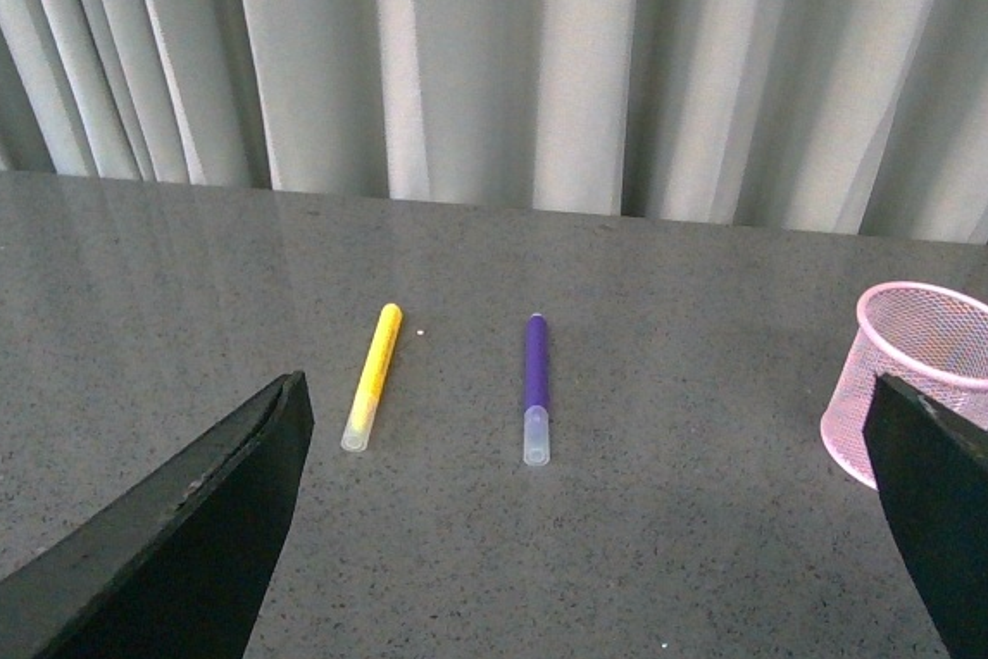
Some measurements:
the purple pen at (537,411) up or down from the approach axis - down
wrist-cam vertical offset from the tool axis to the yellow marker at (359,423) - down by 231 millimetres
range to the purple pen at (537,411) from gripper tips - 336 millimetres
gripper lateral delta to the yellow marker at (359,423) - left by 106 millimetres
